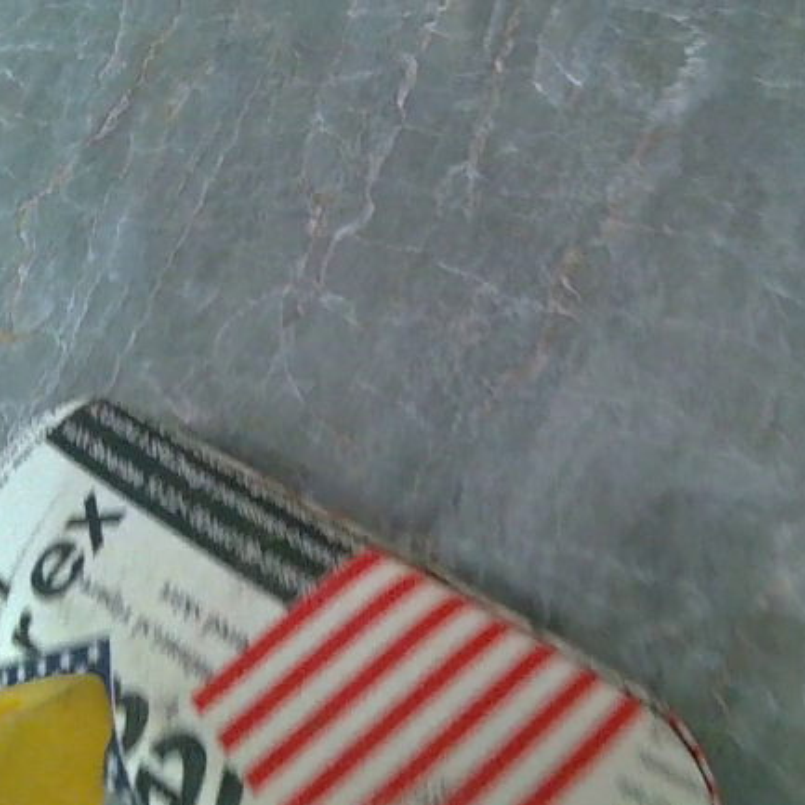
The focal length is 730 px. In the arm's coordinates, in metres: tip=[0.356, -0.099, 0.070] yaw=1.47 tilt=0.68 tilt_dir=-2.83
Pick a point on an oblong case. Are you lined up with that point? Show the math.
Oblong case: pixel (331, 725)
Where the gripper would land, going straight down: (519, 683)
Gap right in the picture ≈ -0.029 m
Gap up in the picture ≈ -0.007 m
Picture right, in the arm's axes = (cos(yaw), sin(yaw)) = (cos(1.47), sin(1.47)) = (0.101, 0.995)
Picture up, in the arm's axes = (-sin(yaw), cos(yaw)) = (-0.995, 0.101)
Move = gap right * picture right + gap up * picture up = -0.029 * (0.101, 0.995) + (-0.007) * (-0.995, 0.101) = (0.004, -0.030) m
Target = tip + move = (0.356, -0.099) + (0.004, -0.030) = (0.360, -0.129) m
Length of the move = sqrt(0.004^2 + (-0.030)^2) = 0.030 m
Lined up (within 0.02 m)? 0.030 >= 0.02, so no
